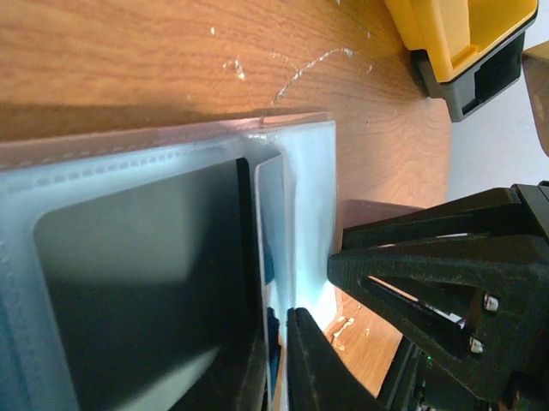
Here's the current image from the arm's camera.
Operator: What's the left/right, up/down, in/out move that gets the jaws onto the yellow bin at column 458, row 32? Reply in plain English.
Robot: About 109 millimetres to the right, 83 millimetres up and 154 millimetres forward.
